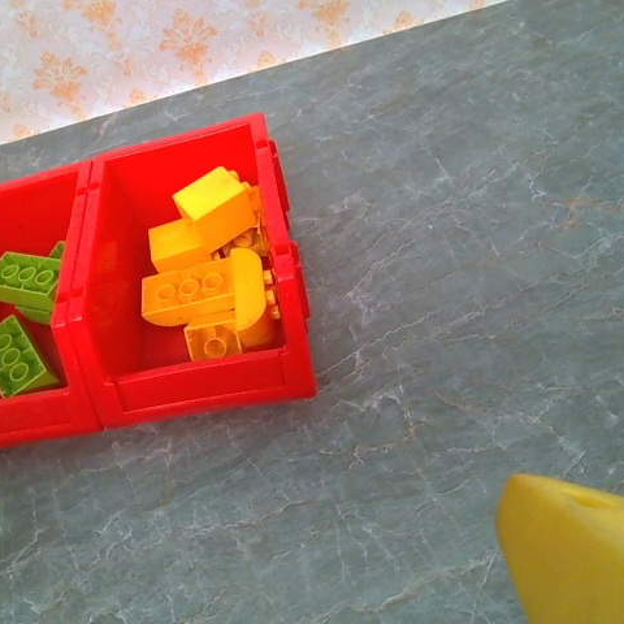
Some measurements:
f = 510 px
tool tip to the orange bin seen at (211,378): 17.7 cm
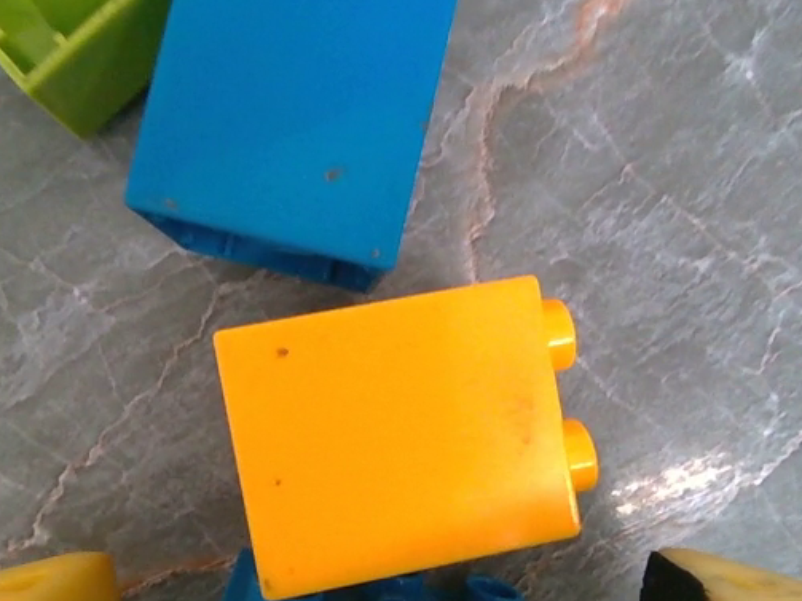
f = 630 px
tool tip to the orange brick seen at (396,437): 3.3 cm
